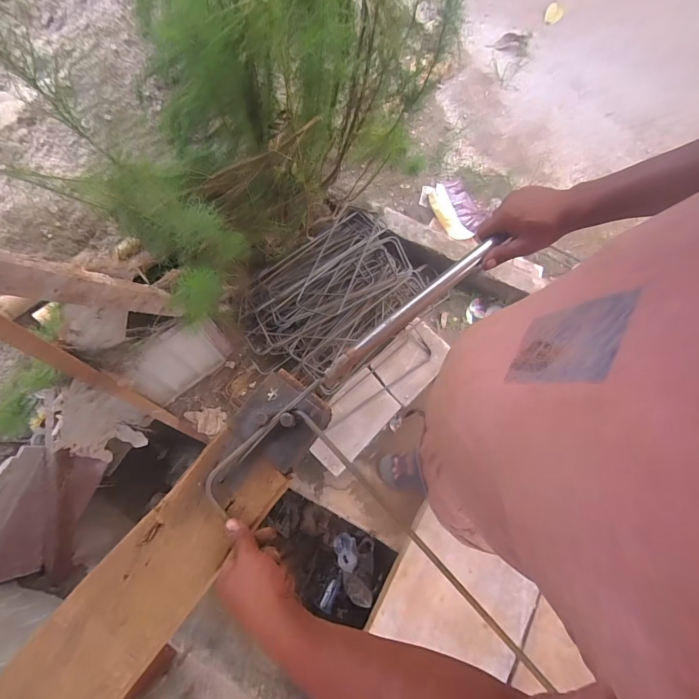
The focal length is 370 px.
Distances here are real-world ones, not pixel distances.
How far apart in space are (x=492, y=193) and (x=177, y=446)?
1.792 meters

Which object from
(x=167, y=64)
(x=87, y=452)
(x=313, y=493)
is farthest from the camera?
(x=313, y=493)

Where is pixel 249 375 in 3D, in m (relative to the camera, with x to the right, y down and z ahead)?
(-0.368, 0.096, 1.378)

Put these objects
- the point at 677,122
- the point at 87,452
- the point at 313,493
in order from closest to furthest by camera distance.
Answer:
1. the point at 87,452
2. the point at 313,493
3. the point at 677,122

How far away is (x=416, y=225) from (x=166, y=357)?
3.276 feet

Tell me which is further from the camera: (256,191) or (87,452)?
(87,452)

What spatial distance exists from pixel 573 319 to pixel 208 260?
0.801 m

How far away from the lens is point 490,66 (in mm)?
1716

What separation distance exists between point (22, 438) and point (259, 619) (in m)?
1.058

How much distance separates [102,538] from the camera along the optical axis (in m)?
1.345

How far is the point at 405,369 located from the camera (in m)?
1.318

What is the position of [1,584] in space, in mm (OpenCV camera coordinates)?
(-975, 658, 1049)

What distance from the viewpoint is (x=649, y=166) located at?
1.344ft

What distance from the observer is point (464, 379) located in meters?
0.393

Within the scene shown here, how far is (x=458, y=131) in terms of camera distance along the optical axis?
1.626 meters

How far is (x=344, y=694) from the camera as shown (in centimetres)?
31.7

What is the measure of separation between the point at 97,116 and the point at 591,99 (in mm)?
1858

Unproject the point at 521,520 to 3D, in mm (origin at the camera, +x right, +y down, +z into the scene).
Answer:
(109, 109, 237)

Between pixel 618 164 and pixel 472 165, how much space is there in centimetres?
59.8

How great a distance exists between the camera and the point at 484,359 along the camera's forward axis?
37.5cm

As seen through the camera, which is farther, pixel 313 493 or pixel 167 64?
pixel 313 493

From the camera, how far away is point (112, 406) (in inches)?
43.26

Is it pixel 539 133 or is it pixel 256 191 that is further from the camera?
pixel 539 133
